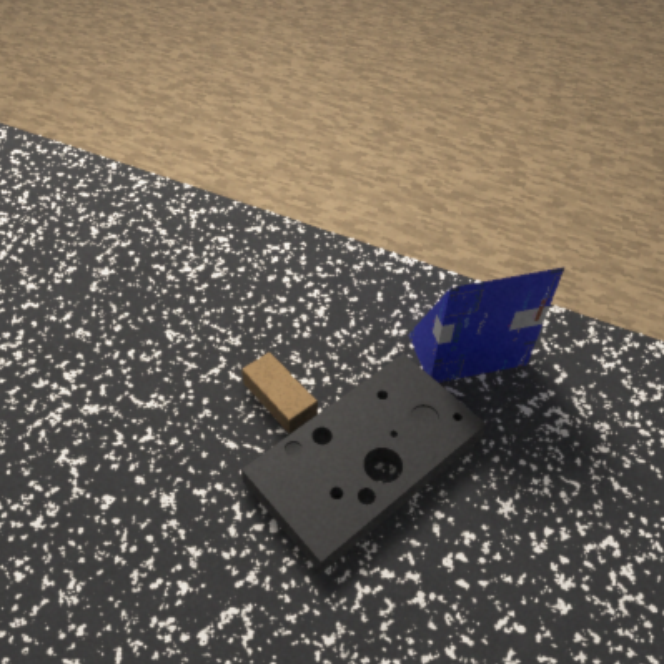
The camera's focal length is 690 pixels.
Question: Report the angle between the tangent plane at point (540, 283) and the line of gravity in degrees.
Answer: 0°

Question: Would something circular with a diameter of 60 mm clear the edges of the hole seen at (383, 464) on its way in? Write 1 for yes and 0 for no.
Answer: 0

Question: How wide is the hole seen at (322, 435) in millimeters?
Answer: 20 mm

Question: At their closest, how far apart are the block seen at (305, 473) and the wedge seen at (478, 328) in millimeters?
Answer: 7 mm

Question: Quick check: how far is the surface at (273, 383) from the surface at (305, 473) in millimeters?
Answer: 103 mm

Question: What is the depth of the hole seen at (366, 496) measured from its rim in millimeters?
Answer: 11 mm

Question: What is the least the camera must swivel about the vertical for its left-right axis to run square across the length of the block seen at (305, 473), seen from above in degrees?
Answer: 48°

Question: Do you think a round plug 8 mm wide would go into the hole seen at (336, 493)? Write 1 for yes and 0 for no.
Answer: 1

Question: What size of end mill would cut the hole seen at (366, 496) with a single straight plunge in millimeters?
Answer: 16 mm

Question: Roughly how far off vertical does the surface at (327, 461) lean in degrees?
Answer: 90°

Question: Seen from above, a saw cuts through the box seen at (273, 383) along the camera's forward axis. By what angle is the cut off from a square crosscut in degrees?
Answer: 50°

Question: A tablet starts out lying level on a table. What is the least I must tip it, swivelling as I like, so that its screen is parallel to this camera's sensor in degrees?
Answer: 40°

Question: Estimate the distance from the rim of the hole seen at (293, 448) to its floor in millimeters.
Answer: 4 mm

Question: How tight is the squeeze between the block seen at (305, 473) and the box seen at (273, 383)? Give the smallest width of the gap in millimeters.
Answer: 11 mm

